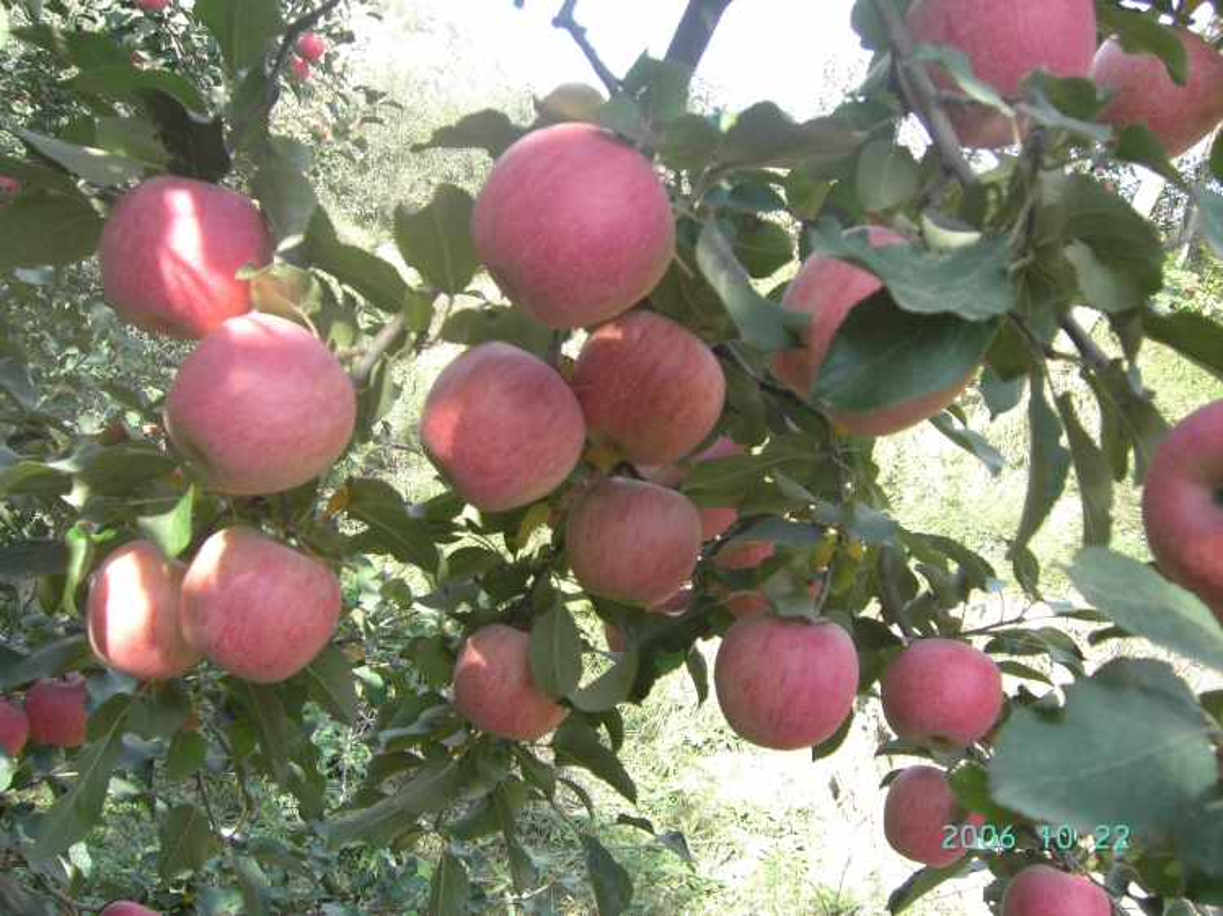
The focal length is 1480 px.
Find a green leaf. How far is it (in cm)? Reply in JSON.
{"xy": [439, 240], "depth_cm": 68.5}
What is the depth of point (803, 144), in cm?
60.0
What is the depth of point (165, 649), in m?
0.701
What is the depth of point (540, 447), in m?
0.679
